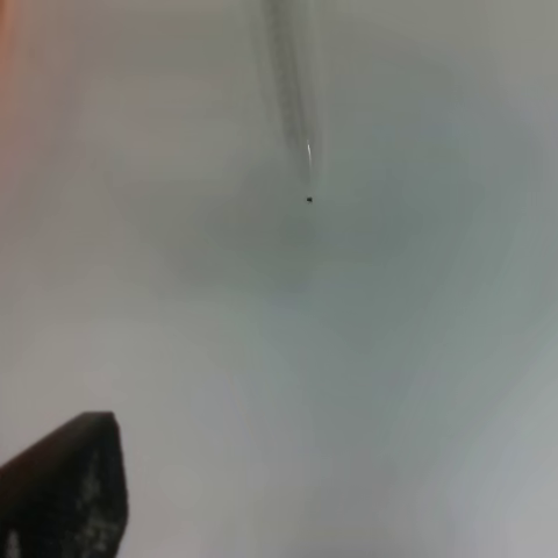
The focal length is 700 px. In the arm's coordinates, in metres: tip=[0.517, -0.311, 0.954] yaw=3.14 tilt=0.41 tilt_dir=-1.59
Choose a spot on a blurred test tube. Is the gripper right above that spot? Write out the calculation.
Blurred test tube: pixel (292, 99)
Spot straight below the gripper: (376, 355)
Gap right in the picture ≈ -0.041 m
Gap up in the picture ≈ 0.128 m
Picture right, in the arm's axes = (cos(yaw), sin(yaw)) = (cos(3.14), sin(3.14)) = (-1.000, 0.002)
Picture up, in the arm's axes = (-sin(yaw), cos(yaw)) = (-0.002, -1.000)
Move = gap right × picture right + gap up × picture up = -0.041 × (-1.000, 0.002) + 0.128 × (-0.002, -1.000) = (0.041, -0.128) m
Goal = tip + move = (0.517, -0.311) + (0.041, -0.128) = (0.558, -0.439) m
Distance to move = √(0.041² + (-0.128)²) = 0.134 m
Lined up (within 0.02 m)? 0.134 ≥ 0.02, so no
